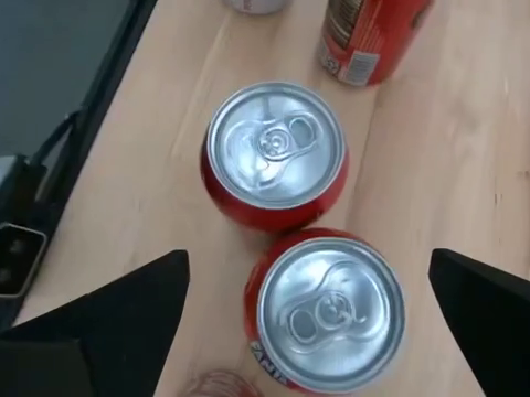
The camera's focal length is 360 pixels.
Please check if the fingers are aligned to the red can at [372, 27] within 40 mm. Yes or no? no
How much more must the gripper move forward for its fingers to be level with the red can at [372, 27]? No need to be exact. about 147 mm
